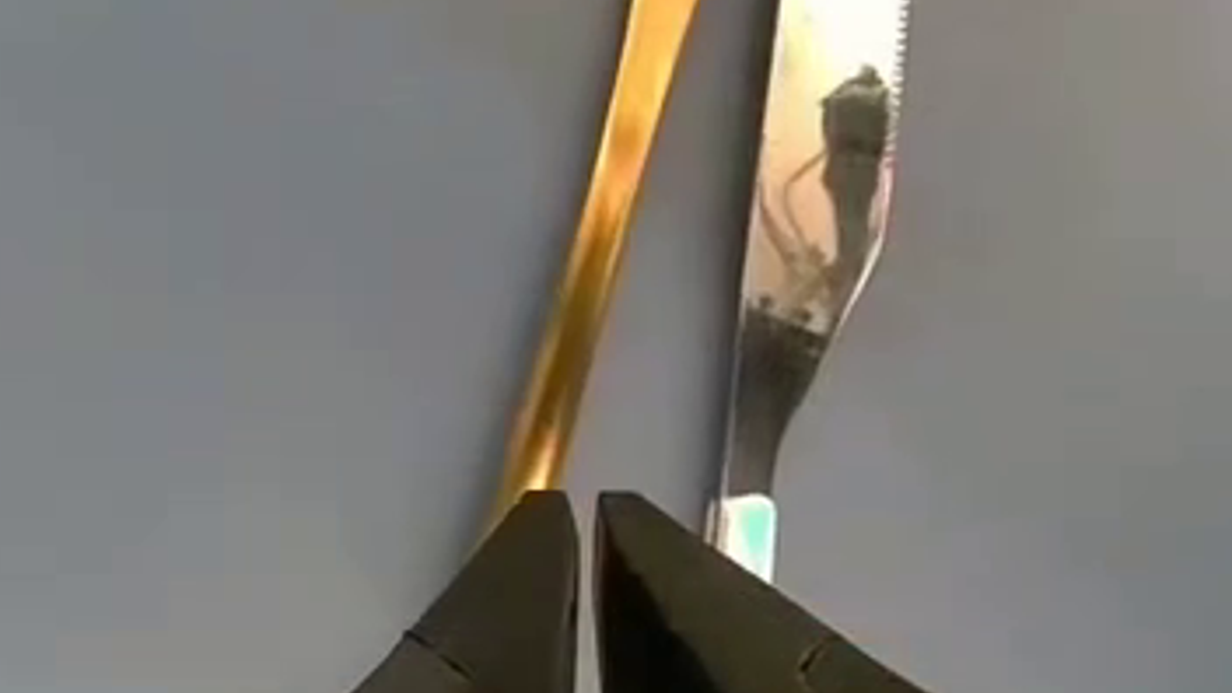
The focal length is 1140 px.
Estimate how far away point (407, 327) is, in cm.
13.9
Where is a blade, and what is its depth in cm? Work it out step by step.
Position in the image: (841, 8)
Endpoints: (762, 145), (891, 162)
Size in pixels = sqrt((891 - 762)**2 + (162 - 145)**2) = 130 px
Physical size ~ 1.6 cm
Depth = focal length * physical size / size in pixels = 1140 * 1.6 / 130 = 14.0 cm
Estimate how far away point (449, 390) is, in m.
0.141
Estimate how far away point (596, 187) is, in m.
0.132
